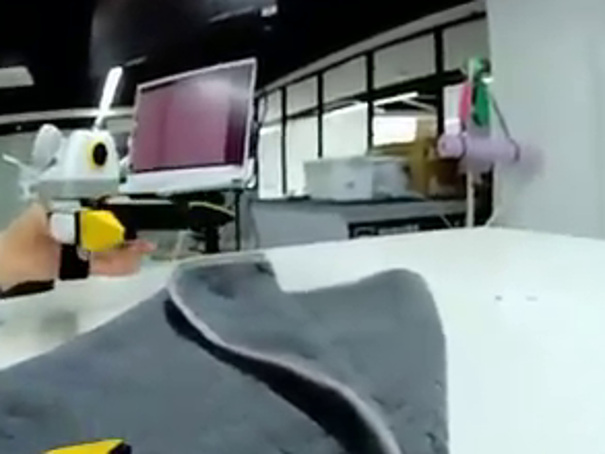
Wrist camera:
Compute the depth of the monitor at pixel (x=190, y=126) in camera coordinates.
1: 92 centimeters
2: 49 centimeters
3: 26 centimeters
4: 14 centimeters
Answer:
1
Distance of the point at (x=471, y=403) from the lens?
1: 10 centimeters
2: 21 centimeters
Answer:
2
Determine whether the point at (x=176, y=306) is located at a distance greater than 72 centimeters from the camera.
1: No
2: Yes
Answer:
1
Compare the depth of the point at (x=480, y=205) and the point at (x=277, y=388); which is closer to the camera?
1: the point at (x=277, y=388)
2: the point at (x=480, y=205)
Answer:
1
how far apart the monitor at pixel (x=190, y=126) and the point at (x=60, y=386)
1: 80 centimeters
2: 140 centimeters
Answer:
1
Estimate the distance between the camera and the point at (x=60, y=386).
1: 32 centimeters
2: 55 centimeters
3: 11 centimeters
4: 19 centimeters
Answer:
4
